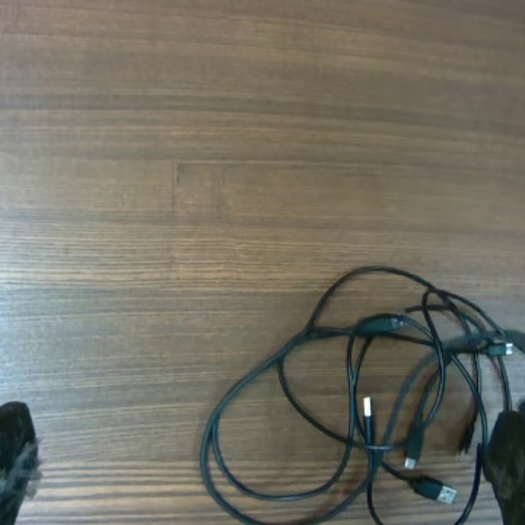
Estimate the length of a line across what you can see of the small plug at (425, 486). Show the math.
Real size ~ 3.7 cm
Edge pixels: (409, 481), (454, 496)
Size in the image = sqrt((454 - 409)**2 + (496 - 481)**2) = 47 px
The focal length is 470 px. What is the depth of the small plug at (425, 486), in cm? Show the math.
Distance = focal length * real size / size in the image = 470 * 3.7 / 47 = 37.0 cm
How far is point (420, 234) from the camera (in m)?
0.405
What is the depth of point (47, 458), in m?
0.311
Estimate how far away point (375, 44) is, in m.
0.444
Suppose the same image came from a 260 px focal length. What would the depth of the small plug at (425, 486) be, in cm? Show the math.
Distance = focal length * real size / size in the image = 260 * 3.7 / 47 = 20.5 cm
